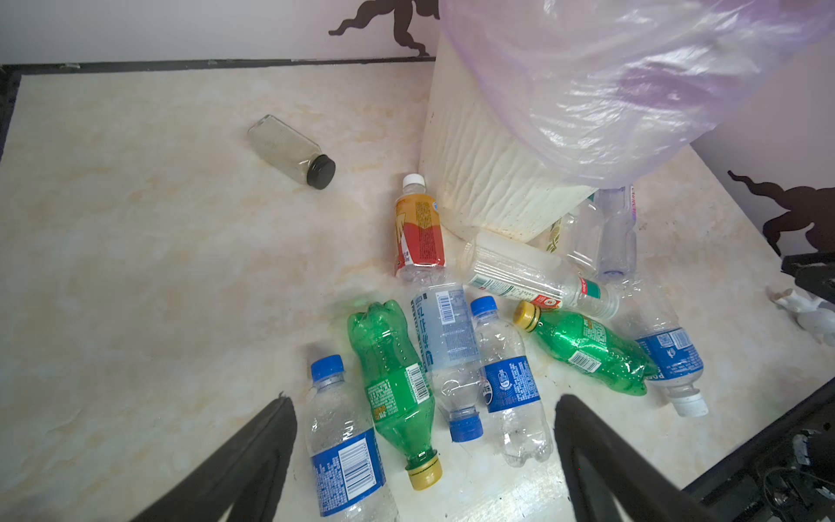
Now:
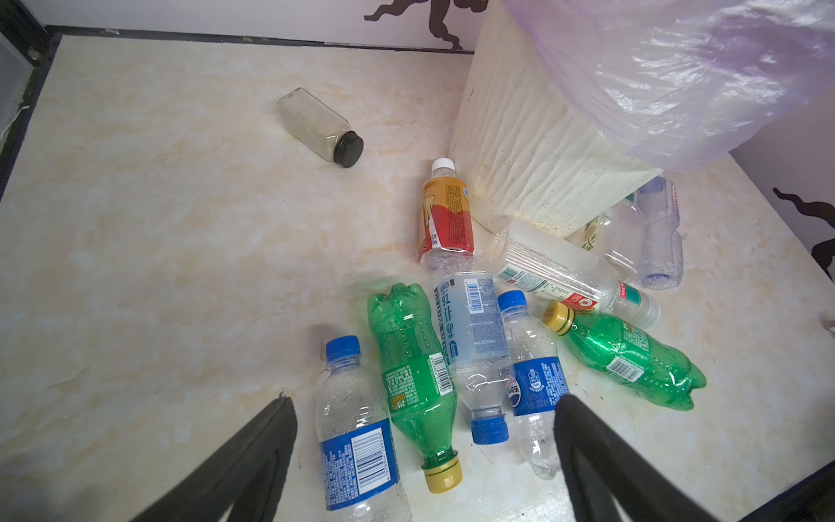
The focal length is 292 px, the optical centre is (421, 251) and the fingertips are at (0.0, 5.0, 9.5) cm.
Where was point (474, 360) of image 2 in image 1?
[448, 367]
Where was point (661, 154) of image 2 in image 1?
[595, 178]
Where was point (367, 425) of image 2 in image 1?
[352, 437]
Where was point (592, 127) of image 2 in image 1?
[534, 156]
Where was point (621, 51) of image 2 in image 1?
[547, 99]
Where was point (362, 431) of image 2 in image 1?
[348, 443]
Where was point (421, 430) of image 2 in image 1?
[403, 435]
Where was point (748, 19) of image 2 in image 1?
[648, 71]
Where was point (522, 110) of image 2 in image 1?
[476, 137]
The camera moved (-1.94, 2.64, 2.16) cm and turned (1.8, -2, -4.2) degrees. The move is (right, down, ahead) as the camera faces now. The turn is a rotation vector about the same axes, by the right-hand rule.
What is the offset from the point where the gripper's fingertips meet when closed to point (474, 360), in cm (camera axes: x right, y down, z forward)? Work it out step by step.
In image 1: (448, 367)
Lens distortion: small
With the camera's turn undone = (448, 367) rotated by (-1.8, 2, 4.2) degrees = (450, 380)
Disparity in x = 450 - 474 = -24 px
Pixels from centre = 450 - 421 = 29 px
Depth = (focal length * move right - pixels from centre * move ahead) / disparity = (292 * (-1.94) - 29 * 2.16) / (-24) = (-566.48 - 62.64) / (-24) = -629.12 / (-24) = 26.2 cm
Right of the camera ≈ 4.8 cm
Down from the camera ≈ 9.2 cm
Offset = (right, down, depth) - fingertips = (4.8, 9.2, 26.2) - (0.0, 5.0, 9.5) = (4.8, 4.2, 16.7) cm
Between the fingers? no
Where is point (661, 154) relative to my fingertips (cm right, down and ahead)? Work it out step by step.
In image 1: (595, 178)
Lens distortion: small
With the camera's turn undone = (595, 178) rotated by (-1.8, 2, 4.2) degrees = (613, 200)
Disparity in x = 613 - 661 = -48 px
Pixels from centre = 613 - 421 = 192 px
Depth = (focal length * move right - pixels from centre * move ahead) / disparity = (292 * (-1.94) - 192 * 2.16) / (-48) = (-566.48 - 414.72) / (-48) = -981.2 / (-48) = 20.4 cm
Right of the camera ≈ 16.8 cm
Down from the camera ≈ -6.3 cm
Offset = (right, down, depth) - fingertips = (16.8, -6.3, 20.4) - (0.0, 5.0, 9.5) = (16.8, -11.3, 10.9) cm
Between the fingers? no
